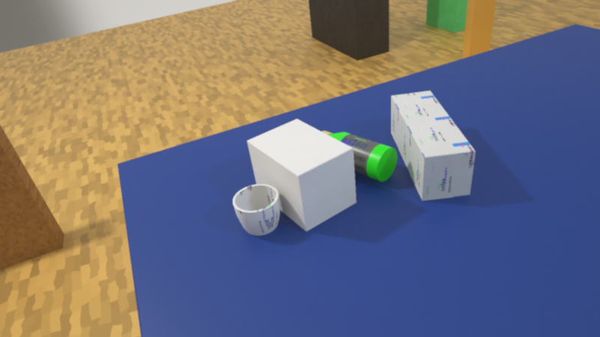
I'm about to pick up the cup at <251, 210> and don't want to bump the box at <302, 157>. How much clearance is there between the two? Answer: 5 mm
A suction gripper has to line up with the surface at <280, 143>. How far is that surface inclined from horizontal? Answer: 0 degrees
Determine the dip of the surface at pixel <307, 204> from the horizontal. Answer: 90 degrees
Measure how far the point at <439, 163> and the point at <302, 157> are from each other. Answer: 146 mm
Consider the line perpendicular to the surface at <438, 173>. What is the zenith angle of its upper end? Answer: 90 degrees
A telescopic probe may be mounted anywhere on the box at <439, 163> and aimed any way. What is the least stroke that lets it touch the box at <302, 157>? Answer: 73 mm
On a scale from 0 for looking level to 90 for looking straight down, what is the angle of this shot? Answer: 33 degrees
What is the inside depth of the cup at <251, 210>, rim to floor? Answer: 33 mm
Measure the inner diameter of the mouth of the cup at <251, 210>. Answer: 46 mm
